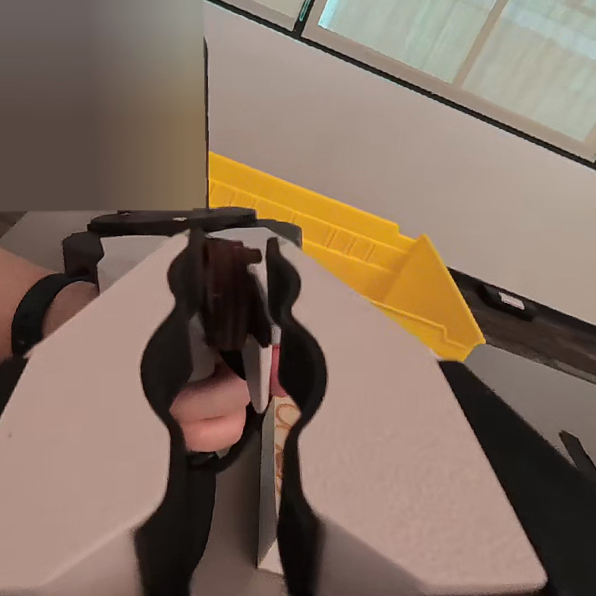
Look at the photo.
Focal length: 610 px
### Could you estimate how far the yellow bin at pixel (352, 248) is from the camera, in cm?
67.4 cm

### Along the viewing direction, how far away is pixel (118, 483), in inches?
2.9 in

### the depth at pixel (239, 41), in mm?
2658 mm

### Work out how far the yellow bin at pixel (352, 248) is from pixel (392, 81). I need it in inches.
91.3 in

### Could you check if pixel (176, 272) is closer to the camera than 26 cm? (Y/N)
Y

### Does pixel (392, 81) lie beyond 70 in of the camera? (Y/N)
Y

